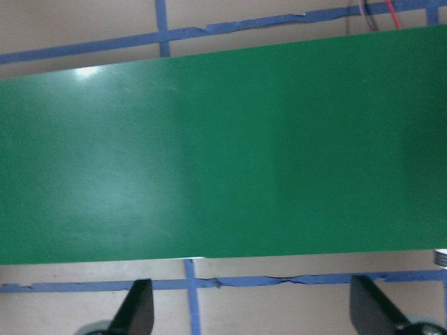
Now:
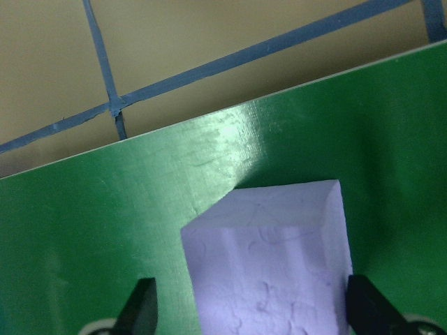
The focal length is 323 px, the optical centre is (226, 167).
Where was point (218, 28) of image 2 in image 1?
[35, 31]
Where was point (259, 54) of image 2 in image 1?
[62, 56]
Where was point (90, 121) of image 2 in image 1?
out of view
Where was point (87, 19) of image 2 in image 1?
out of view
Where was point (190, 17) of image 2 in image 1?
[16, 17]
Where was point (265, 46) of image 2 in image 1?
[66, 51]
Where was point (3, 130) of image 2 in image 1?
out of view
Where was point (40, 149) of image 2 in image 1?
out of view
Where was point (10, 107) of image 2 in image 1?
out of view
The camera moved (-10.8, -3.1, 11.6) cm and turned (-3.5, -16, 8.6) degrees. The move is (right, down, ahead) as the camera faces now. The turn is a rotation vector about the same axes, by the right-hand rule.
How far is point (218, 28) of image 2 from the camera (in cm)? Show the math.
In image 1: (35, 31)
Lens distortion: small
Without the rotation = (35, 31) rotated by (3.5, 16, -8.6) degrees = (122, 46)
Disparity in x = 122 - 218 = -96 px
Pixels from centre = 122 - 226 = -104 px
Depth = (focal length * move right - pixels from centre * move ahead) / disparity = (323 * (-10.8) - (-104) * 11.6) / (-96) = (-3488.4 - (-1206.4)) / (-96) = -2282 / (-96) = 23.8 cm
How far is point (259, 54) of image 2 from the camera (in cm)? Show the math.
In image 1: (62, 56)
Lens distortion: small
Without the rotation = (62, 56) rotated by (3.5, 16, -8.6) degrees = (147, 63)
Disparity in x = 147 - 259 = -112 px
Pixels from centre = 147 - 226 = -79 px
Depth = (focal length * move right - pixels from centre * move ahead) / disparity = (323 * (-10.8) - (-79) * 11.6) / (-112) = (-3488.4 - (-916.4)) / (-112) = -2572 / (-112) = 23.0 cm
